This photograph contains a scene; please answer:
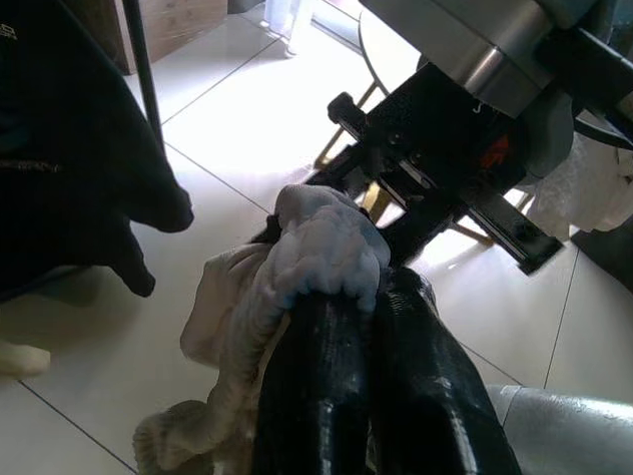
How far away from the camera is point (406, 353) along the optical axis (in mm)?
63

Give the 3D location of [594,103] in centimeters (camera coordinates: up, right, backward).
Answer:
(2.7, 5.7, -8.2)

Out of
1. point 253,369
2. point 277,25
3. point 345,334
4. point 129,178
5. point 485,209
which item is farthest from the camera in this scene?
point 277,25

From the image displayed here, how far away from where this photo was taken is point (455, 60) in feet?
0.27

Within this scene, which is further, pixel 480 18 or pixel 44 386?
pixel 44 386

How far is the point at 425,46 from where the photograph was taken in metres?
0.09

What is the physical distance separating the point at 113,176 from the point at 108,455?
559 millimetres

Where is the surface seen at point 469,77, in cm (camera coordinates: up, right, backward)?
(3.3, 3.1, -8.2)

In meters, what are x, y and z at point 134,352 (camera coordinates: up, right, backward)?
(-0.229, -0.362, -0.807)

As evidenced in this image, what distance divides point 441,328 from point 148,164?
0.43 m

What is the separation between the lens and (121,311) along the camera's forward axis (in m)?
0.83

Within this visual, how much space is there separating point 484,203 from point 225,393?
0.09 m

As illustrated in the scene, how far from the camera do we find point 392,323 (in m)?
0.07

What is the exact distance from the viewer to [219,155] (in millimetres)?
992

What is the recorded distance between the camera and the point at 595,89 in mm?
80

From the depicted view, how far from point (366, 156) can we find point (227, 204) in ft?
2.70

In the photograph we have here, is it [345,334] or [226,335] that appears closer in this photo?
[345,334]

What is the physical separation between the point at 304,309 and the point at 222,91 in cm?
112.0

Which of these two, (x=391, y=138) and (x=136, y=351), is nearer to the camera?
(x=391, y=138)

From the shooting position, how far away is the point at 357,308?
7.4cm

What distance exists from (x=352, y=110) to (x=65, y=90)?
1.048ft

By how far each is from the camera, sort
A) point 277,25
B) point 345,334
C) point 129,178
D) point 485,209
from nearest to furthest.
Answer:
1. point 345,334
2. point 485,209
3. point 129,178
4. point 277,25

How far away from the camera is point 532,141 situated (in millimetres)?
117
